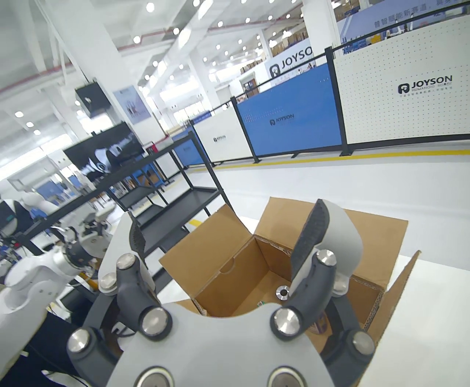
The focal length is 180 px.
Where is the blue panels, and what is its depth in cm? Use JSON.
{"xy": [290, 113], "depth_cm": 244.7}
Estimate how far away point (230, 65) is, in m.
5.354
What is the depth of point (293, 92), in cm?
225.7
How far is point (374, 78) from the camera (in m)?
1.616
